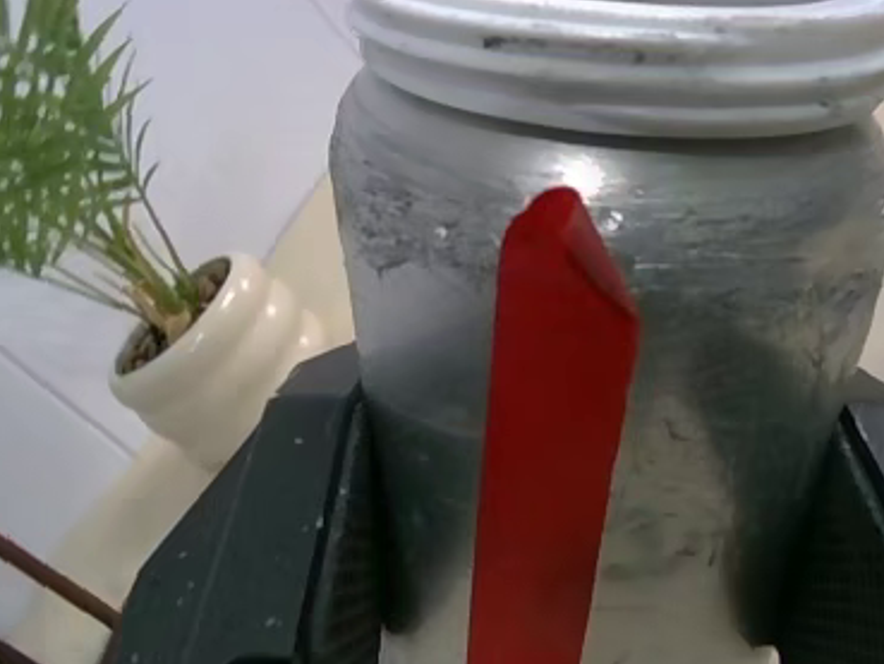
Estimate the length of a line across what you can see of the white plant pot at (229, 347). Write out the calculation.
Actual size ≈ 10.6 cm
Endpoints: (155, 429), (286, 286)
Size in pixels = sqrt((286 - 155)^2 + (429 - 286)^2) = 194 px
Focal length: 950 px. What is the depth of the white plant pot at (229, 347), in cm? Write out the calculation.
Distance from the camera = focal length * actual size / size in pixels = 950 * 10.6 / 194 = 51.9 cm
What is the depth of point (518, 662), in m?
0.073
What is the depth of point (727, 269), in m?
0.062
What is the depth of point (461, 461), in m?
0.070
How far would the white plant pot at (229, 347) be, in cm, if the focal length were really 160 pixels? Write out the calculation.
Distance from the camera = focal length * actual size / size in pixels = 160 * 10.6 / 194 = 8.7 cm
